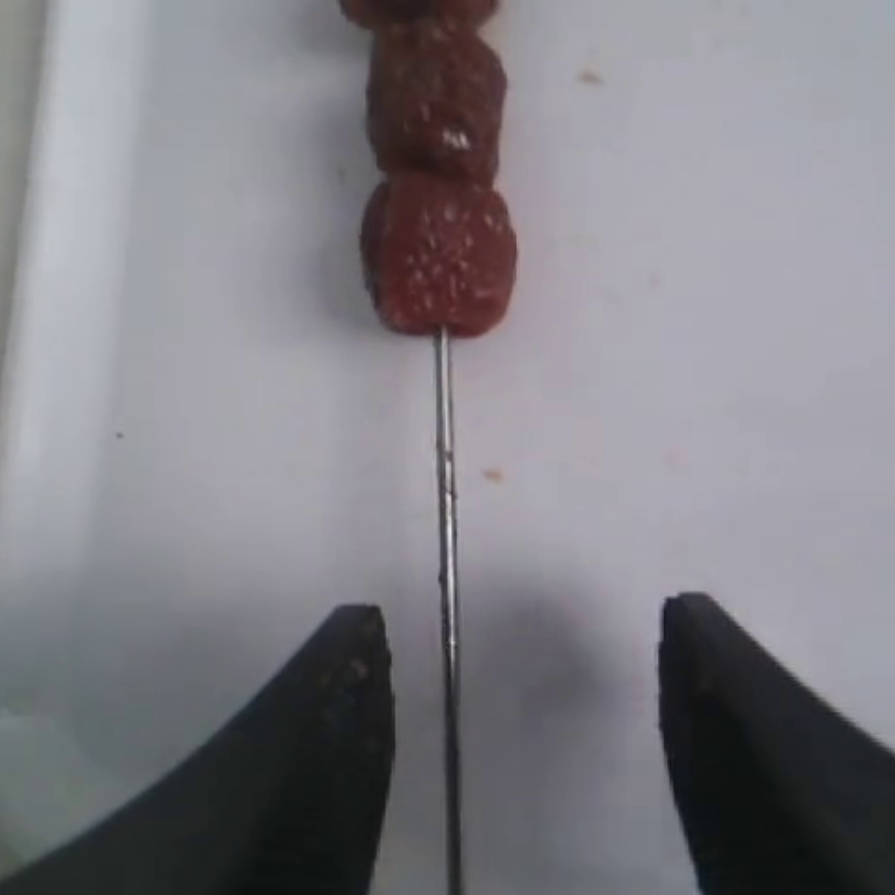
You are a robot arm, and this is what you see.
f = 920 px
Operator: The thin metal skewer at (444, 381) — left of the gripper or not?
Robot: Yes
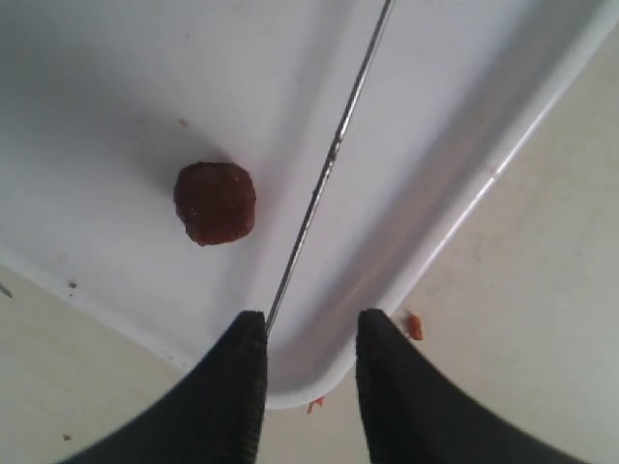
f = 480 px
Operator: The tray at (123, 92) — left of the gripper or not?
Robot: Yes
